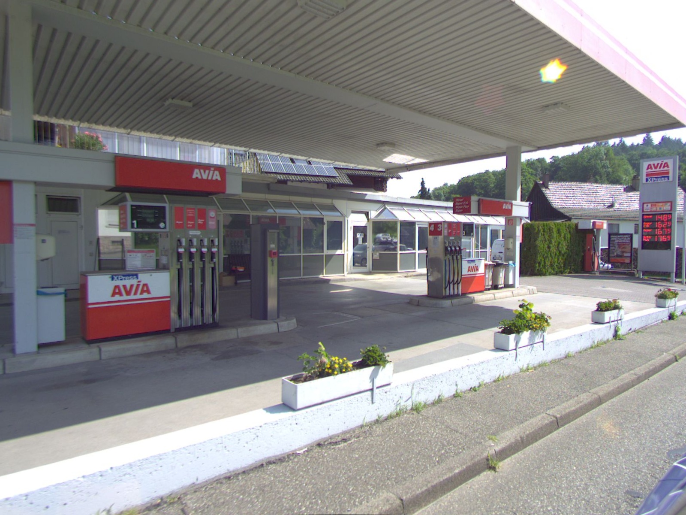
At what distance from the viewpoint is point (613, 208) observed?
4696cm

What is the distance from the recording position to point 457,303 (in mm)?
10747

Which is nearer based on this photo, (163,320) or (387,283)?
(163,320)

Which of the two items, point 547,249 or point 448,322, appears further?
point 547,249

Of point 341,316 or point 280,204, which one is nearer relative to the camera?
point 341,316

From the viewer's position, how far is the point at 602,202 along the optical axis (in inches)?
1866

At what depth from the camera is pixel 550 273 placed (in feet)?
67.7

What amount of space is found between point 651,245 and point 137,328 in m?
25.5

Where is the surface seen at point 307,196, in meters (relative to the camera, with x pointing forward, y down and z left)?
(17.21, -2.37, 1.42)

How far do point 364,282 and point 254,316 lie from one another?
858 cm

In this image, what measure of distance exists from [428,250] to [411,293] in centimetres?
221

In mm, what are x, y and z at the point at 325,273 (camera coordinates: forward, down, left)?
(16859, 603, 695)

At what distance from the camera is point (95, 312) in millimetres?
5956

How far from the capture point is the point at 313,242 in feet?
53.8

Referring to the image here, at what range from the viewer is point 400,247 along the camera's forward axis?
1953cm

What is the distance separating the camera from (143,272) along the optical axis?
6.36 metres

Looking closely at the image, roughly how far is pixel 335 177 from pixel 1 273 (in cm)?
2262

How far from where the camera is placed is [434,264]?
1118cm

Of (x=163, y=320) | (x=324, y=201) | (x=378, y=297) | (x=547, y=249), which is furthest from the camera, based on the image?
(x=547, y=249)

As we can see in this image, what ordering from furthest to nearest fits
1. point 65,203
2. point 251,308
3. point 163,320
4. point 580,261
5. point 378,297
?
1. point 580,261
2. point 65,203
3. point 378,297
4. point 251,308
5. point 163,320

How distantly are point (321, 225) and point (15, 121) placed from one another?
38.2 ft

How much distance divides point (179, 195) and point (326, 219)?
9887 mm

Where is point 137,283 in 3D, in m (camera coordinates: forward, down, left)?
(6.31, 0.36, 3.03)
